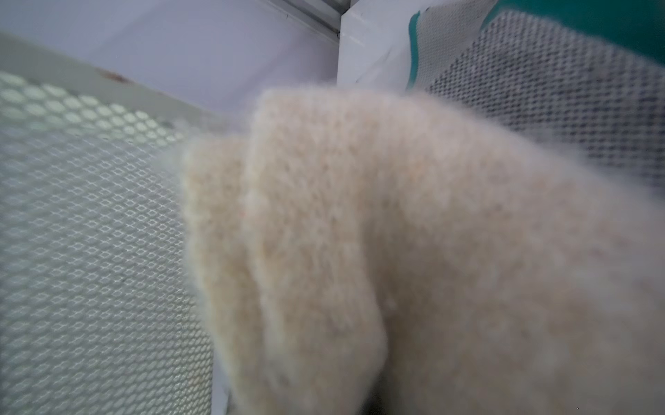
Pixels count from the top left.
Do you think pixel (x=290, y=37) or pixel (x=399, y=53) is closer to the camera?
Options: pixel (x=399, y=53) | pixel (x=290, y=37)
Answer: pixel (x=399, y=53)
Pixel (x=225, y=33) — depth?
Options: 224 mm | 111 mm | 55 mm
Answer: 224 mm
What depth does the camera see pixel (x=322, y=338) at?
Options: 277 mm | 605 mm | 127 mm | 58 mm
Answer: 58 mm
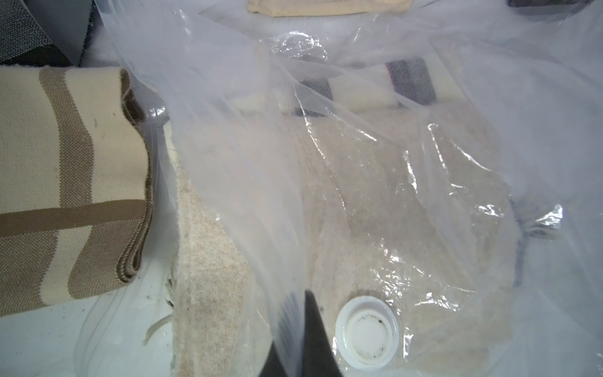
Do you think pixel (x=168, y=345) or pixel (x=229, y=269) is closer to the camera?
Options: pixel (x=168, y=345) | pixel (x=229, y=269)
Answer: pixel (x=229, y=269)
Pixel (x=86, y=96) — depth?
Options: 218 mm | 104 mm
Answer: 218 mm
What depth does the camera see pixel (x=114, y=354) at?
Options: 818 mm | 240 mm | 443 mm | 1512 mm
Answer: 240 mm
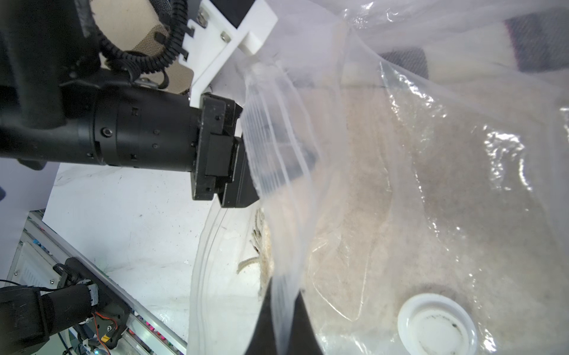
Do you think pixel (x=221, y=61) or pixel (x=92, y=330) is closer to the camera?
Options: pixel (x=92, y=330) | pixel (x=221, y=61)
Answer: pixel (x=221, y=61)
Pixel (x=196, y=299) — depth?
Options: 308 mm | 47 mm | 87 mm | 164 mm
Answer: 308 mm
What depth does the camera see pixel (x=76, y=206) at?
Options: 714 mm | 1896 mm | 439 mm | 1164 mm
Answer: 439 mm
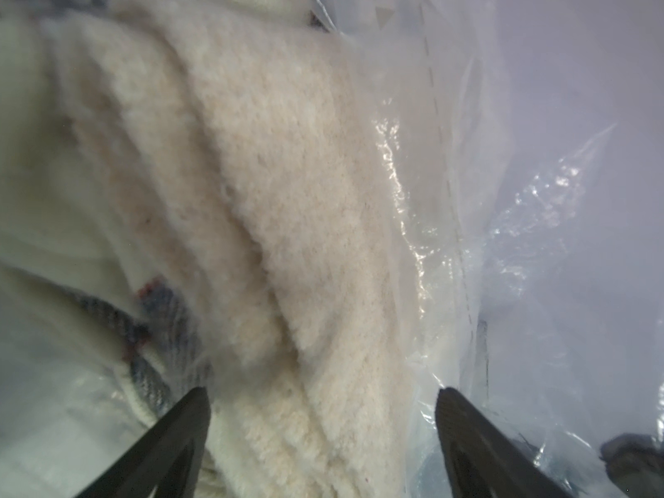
Do you think pixel (x=477, y=421) or pixel (x=324, y=137) is closer to the camera?
Options: pixel (x=324, y=137) | pixel (x=477, y=421)
Answer: pixel (x=477, y=421)
Pixel (x=19, y=449) — depth?
Options: 22 mm | 94 mm | 46 mm
Answer: 94 mm
What depth does the camera see pixel (x=61, y=202) at?
Options: 75 mm | 40 mm
Answer: 75 mm
